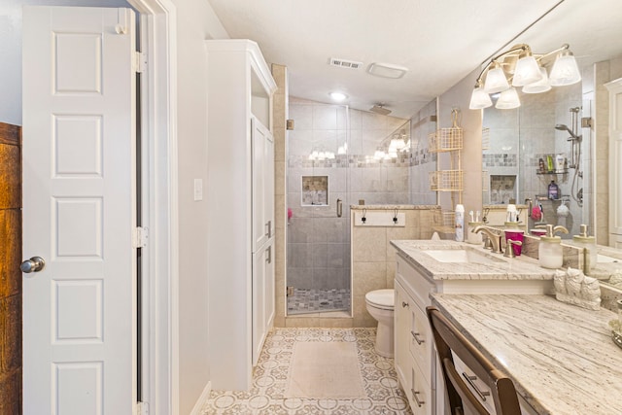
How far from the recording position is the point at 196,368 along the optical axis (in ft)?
5.82

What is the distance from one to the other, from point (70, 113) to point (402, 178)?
9.13 ft

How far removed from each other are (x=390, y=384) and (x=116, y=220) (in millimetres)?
1845

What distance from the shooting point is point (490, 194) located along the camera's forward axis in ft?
6.88

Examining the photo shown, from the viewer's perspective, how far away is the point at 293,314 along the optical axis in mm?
3012

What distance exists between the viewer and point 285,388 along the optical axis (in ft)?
6.70

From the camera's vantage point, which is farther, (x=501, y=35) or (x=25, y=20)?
(x=501, y=35)

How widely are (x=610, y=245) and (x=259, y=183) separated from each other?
1.83 m

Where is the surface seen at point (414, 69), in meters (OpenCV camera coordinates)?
(0.80, -1.07, 2.52)

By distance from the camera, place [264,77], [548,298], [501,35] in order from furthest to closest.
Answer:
1. [264,77]
2. [501,35]
3. [548,298]

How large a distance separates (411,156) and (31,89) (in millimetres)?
2930

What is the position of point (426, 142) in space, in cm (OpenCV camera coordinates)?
(110, -62, 309)

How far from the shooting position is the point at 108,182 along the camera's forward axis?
1392 mm

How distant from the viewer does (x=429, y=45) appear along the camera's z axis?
212cm

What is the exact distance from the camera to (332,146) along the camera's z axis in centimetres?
341

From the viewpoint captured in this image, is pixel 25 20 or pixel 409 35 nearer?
pixel 25 20

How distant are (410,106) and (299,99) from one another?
3.85 ft

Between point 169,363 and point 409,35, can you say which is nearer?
point 169,363

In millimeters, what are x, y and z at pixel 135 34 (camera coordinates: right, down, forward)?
(-784, -773, 1453)

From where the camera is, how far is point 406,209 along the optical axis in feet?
9.64

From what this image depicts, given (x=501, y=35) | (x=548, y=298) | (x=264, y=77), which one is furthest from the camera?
(x=264, y=77)

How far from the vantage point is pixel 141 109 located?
145cm

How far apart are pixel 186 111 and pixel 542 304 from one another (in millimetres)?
1760
